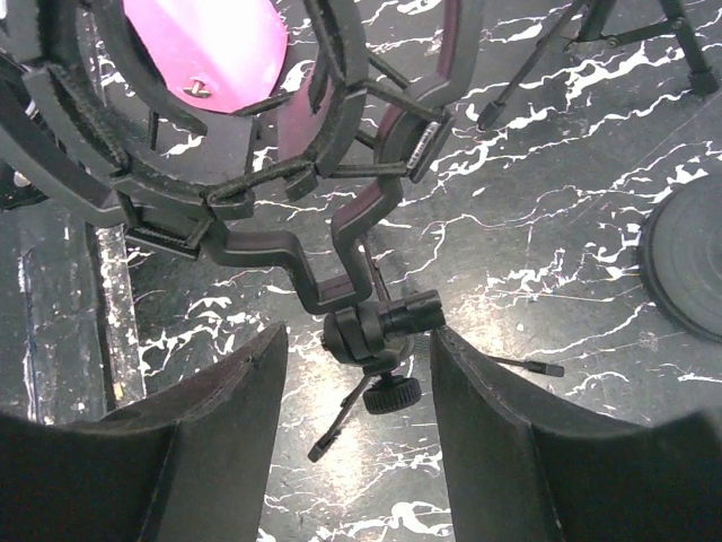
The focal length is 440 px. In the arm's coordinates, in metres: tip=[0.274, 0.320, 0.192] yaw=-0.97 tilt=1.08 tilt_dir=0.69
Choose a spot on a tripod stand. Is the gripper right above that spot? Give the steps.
Tripod stand: at (703, 79)
Where the gripper would land: (373, 341)
Error right in the picture ≈ 0.212 m
Error up in the picture ≈ 0.182 m
Picture right, in the arm's axes = (cos(yaw), sin(yaw)) = (cos(-0.97), sin(-0.97)) = (0.565, -0.825)
Picture up, in the arm's axes = (-sin(yaw), cos(yaw)) = (0.825, 0.565)
Move = error right × picture right + error up × picture up = 0.212 × (0.565, -0.825) + 0.182 × (0.825, 0.565) = (0.270, -0.072) m
Goal = tip + move = (0.274, 0.320) + (0.270, -0.072) = (0.544, 0.248) m
Distance to move = √(0.270² + (-0.072)²) = 0.279 m
Lined up (within 0.02 m)? 0.279 ≥ 0.02, so no
